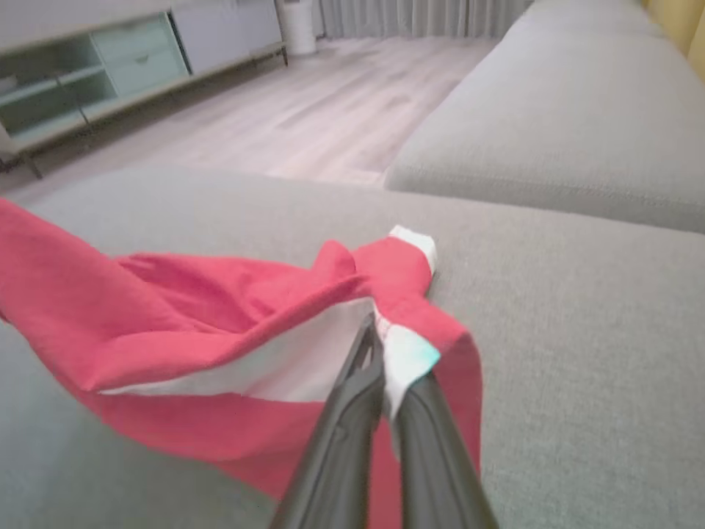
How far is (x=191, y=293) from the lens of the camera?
0.271m

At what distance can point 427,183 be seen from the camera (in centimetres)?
56.9

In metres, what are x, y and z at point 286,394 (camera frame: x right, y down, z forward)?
(-0.024, 0.048, 0.132)

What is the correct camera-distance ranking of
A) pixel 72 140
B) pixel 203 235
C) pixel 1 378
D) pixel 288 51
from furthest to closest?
pixel 288 51, pixel 72 140, pixel 203 235, pixel 1 378

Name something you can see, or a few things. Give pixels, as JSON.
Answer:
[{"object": "garment", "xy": [168, 330]}]

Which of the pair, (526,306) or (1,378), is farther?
(1,378)

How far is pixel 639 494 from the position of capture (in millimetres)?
157

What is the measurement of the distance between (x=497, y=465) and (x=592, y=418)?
0.208 ft

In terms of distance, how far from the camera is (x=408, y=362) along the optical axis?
7.9cm

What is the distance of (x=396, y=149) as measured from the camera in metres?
1.473

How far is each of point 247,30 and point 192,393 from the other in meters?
2.903

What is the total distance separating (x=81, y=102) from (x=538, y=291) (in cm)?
226.6

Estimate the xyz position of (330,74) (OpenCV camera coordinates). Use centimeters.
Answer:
(-14.5, -127.7, 255.9)

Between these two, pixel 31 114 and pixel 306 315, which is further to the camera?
pixel 31 114

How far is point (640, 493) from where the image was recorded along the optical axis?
157 mm

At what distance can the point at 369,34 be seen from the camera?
3.553 m

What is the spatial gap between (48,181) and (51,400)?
6.289 feet

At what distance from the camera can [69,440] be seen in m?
0.239
